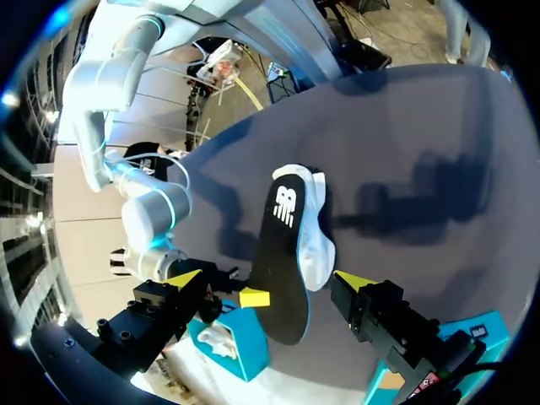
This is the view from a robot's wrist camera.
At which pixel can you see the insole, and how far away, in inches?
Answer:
(283, 270), 8.6 in
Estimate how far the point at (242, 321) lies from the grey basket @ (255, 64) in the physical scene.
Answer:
Can't see any grey basket
